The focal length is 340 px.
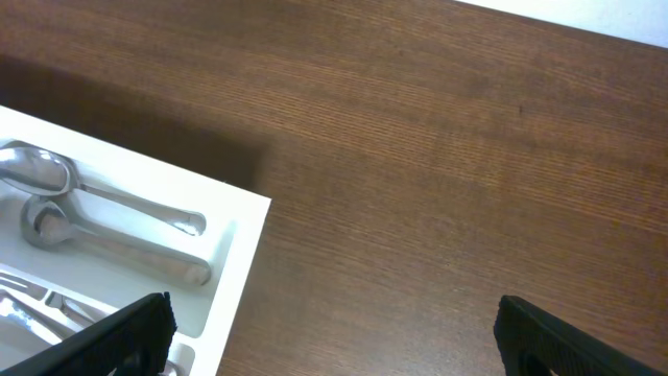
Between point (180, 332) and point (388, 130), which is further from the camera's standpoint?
point (388, 130)

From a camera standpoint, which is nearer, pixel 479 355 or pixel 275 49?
pixel 479 355

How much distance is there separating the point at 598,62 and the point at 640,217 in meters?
0.131

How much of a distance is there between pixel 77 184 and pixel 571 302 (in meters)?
0.435

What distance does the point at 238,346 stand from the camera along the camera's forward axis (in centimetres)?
28.9

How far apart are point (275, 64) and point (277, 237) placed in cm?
15.3

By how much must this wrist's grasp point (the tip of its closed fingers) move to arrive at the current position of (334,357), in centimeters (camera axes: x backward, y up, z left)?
(-18.7, -10.8, -0.3)

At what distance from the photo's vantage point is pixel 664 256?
266mm

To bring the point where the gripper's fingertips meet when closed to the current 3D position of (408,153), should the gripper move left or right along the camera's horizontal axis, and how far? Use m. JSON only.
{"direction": "right", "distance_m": 0.066}

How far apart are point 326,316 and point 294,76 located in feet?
0.685

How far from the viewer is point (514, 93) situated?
0.283 metres

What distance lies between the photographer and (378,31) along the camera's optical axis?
295mm

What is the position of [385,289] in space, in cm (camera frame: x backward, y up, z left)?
(-28.2, -8.6, -4.6)

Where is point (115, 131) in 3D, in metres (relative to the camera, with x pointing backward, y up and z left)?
(-0.309, 0.051, 0.198)

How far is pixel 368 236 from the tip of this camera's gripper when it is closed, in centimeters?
19.3

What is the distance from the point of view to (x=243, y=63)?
0.303 meters

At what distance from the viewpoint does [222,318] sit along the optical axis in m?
0.244

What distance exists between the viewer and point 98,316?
29.6 cm

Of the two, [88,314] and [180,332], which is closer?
[180,332]

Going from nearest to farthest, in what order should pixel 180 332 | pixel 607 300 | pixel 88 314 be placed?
pixel 180 332
pixel 607 300
pixel 88 314

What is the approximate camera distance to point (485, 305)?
0.274 metres

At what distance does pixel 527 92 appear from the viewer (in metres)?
0.282

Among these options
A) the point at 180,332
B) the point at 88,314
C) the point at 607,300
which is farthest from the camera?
the point at 88,314

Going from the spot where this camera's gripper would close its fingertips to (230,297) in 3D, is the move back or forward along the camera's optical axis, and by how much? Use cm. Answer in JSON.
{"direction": "forward", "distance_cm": 15.0}

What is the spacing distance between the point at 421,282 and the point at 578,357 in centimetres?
22.3

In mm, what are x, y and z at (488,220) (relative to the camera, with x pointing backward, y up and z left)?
(-278, -28, -130)

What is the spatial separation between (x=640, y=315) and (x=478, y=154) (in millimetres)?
177
